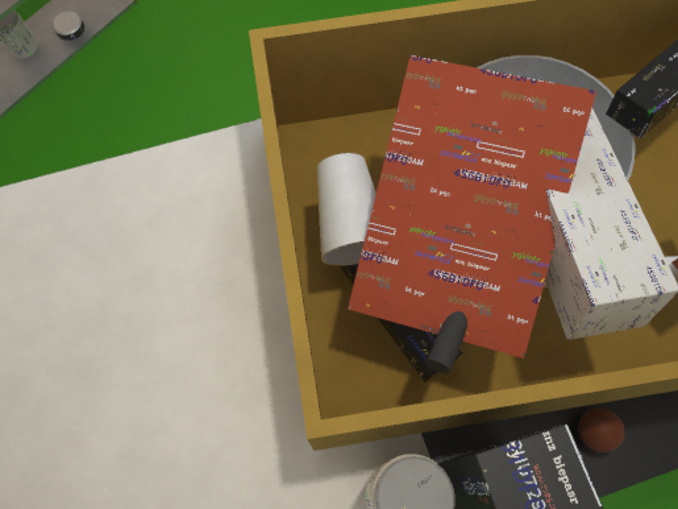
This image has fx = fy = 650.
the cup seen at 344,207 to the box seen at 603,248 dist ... 23.4 centimeters.
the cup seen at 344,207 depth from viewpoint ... 63.3 centimeters.
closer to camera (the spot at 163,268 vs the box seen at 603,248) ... The box seen at 603,248.
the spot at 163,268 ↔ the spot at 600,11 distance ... 55.6 centimeters.
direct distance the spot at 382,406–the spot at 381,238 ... 19.9 centimeters.
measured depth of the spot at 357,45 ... 68.5 centimeters.
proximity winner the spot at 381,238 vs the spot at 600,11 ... The spot at 381,238.
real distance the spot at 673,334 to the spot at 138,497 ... 59.3 centimeters.
